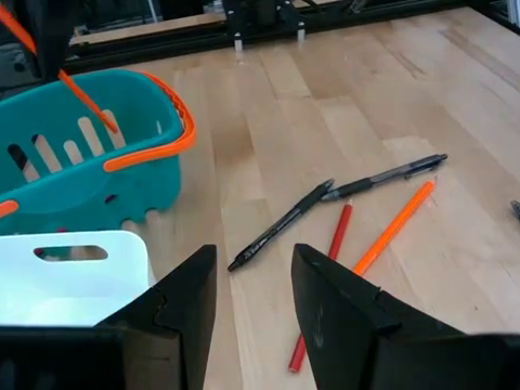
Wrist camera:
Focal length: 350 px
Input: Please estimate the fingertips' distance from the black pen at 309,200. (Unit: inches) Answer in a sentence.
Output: The distance from the fingertips to the black pen at 309,200 is 9 in.
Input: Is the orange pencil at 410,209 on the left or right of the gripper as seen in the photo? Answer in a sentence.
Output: The orange pencil at 410,209 lies to the gripper's right.
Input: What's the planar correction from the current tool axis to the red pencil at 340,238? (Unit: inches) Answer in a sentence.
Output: To center the red pencil at 340,238 on the tool axis, the gripper moves 4 in to the right and 3 in down.
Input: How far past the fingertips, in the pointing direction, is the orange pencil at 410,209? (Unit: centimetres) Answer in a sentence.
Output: The forward distance from the fingertips along the gripper's axis to the orange pencil at 410,209 is 20 cm.
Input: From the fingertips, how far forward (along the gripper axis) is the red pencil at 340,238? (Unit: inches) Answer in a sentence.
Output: The approach-axis offset between the TCP and the red pencil at 340,238 is 7 in.
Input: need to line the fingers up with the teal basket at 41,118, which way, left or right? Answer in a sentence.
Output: Relative to the end effector, the teal basket at 41,118 falls on the left.
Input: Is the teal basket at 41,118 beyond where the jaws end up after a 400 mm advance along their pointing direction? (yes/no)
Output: no
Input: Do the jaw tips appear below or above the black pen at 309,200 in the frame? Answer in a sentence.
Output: In the frame, the jaw tips are below the black pen at 309,200.
